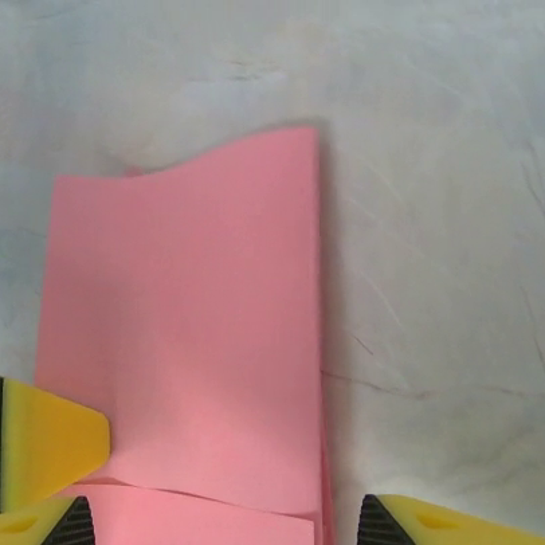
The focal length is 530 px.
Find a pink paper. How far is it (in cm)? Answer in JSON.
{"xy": [179, 312], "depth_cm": 15.9}
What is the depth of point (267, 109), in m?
0.151
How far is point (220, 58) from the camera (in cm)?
16.2
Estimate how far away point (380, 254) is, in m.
0.130
